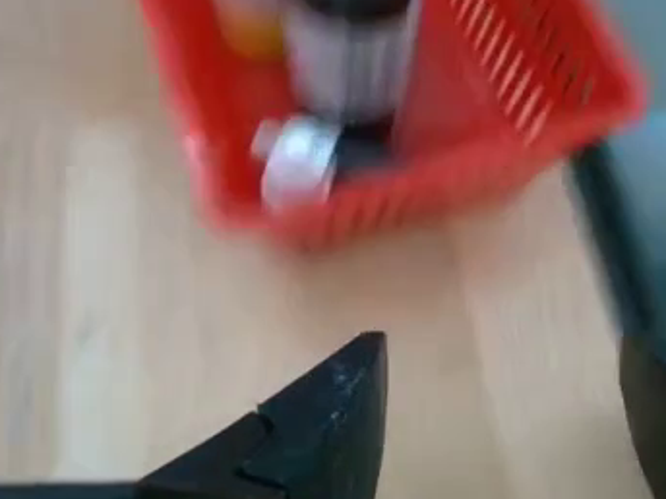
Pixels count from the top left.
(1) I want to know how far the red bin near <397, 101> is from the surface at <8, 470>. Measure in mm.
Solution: 141 mm
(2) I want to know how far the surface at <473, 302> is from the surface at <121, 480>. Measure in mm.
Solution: 109 mm
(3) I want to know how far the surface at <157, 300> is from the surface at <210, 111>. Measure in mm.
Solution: 57 mm
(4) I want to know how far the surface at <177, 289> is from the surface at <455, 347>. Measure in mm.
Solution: 83 mm
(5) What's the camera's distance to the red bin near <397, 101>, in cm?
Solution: 18.0 cm
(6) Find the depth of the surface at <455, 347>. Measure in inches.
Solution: 7.2 in
